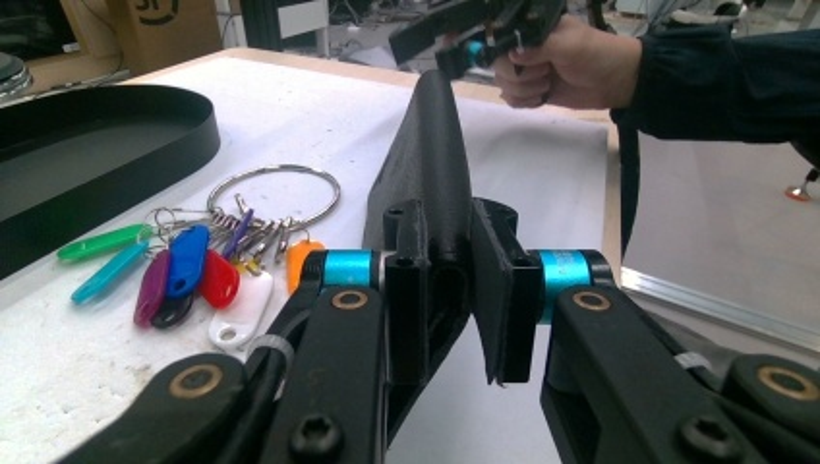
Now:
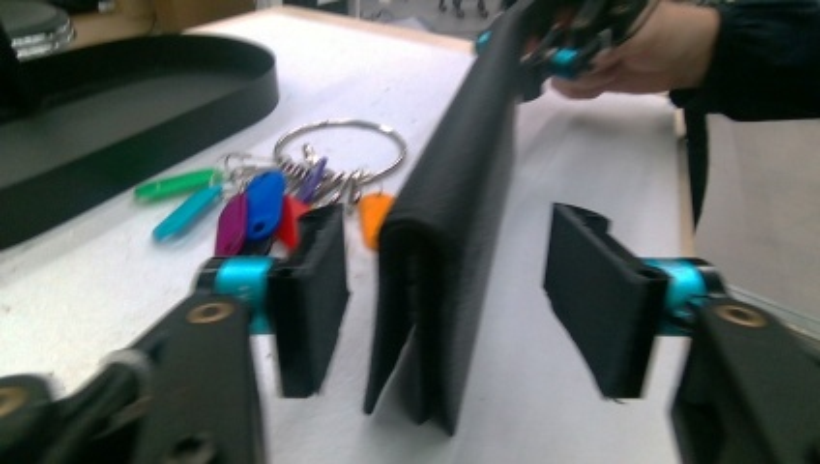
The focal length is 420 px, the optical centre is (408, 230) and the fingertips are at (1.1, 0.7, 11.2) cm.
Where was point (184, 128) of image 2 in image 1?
[118, 183]
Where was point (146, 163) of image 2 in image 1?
[75, 222]
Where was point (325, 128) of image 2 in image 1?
[264, 174]
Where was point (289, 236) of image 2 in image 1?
[210, 292]
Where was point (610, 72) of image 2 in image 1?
[543, 81]
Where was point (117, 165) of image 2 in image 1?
[44, 226]
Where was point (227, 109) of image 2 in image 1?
[164, 160]
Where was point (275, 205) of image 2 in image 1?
[197, 261]
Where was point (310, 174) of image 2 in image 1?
[238, 226]
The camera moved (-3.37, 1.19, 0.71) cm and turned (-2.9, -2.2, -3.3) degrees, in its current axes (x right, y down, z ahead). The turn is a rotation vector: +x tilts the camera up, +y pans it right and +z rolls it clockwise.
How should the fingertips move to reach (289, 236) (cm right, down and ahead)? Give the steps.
Same point in image 1: (210, 292)
Lens distortion: small
Corrected for the turn = (210, 292) rotated by (2.9, 2.2, 3.3) degrees = (228, 259)
Parallax in x = 228 - 289 = -61 px
Pixels from centre = 228 - 408 = -180 px
Depth = (focal length * move right - pixels from centre * move ahead) / parallax = (420 * (-3.37) - (-180) * 0.71) / (-61) = (-1415.4 - (-127.8)) / (-61) = -1287.6 / (-61) = 21.1 cm
Right of the camera = (x - centre x) * depth / focal length = (289 - 408) * 21.1 / 420 = -6.0 cm
Down from the camera = (y - centre y) * depth / focal length = (236 - 230) * 21.1 / 420 = 0.3 cm
Offset = (right, down, depth) - fingertips = (-6.0, 0.3, 21.1) - (1.1, 0.7, 11.2) = (-7.1, -0.4, 9.9) cm
Between the fingers? no
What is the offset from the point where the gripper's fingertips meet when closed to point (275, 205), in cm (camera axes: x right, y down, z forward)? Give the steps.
Same point in image 1: (197, 261)
Lens distortion: small
Corrected for the turn = (197, 261) rotated by (2.9, 2.2, 3.3) degrees = (216, 228)
Parallax in x = 216 - 275 = -59 px
Pixels from centre = 216 - 408 = -192 px
Depth = (focal length * move right - pixels from centre * move ahead) / parallax = (420 * (-3.37) - (-192) * 0.71) / (-59) = (-1415.4 - (-136.32)) / (-59) = -1279.08 / (-59) = 21.7 cm
Right of the camera = (x - centre x) * depth / focal length = (275 - 408) * 21.7 / 420 = -6.9 cm
Down from the camera = (y - centre y) * depth / focal length = (205 - 230) * 21.7 / 420 = -1.3 cm
Offset = (right, down, depth) - fingertips = (-6.9, -1.3, 21.7) - (1.1, 0.7, 11.2) = (-8.0, -2.0, 10.5) cm
Between the fingers? no
